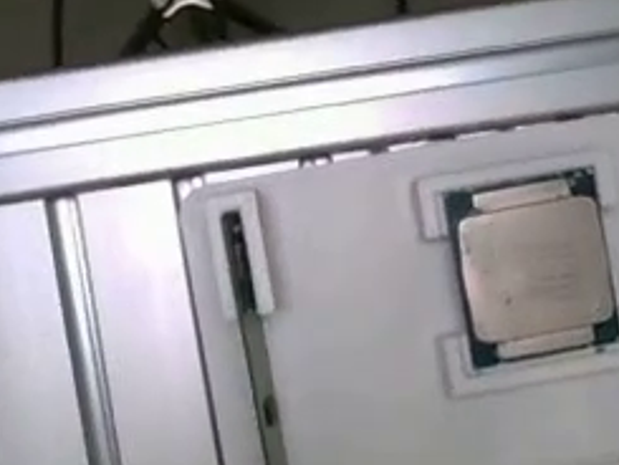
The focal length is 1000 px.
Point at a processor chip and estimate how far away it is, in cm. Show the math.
Location: (531, 241)
Endpoints: (518, 183), (548, 352)
Size in the image = √((548 − 518)² + (352 − 183)²) = 172 px
True size ≈ 5.0 cm
Depth = focal length × true size / size in the image = 1000 × 5.0 / 172 = 29.1 cm
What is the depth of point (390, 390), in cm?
30.3
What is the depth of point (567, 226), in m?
0.289
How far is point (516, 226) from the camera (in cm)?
28.9
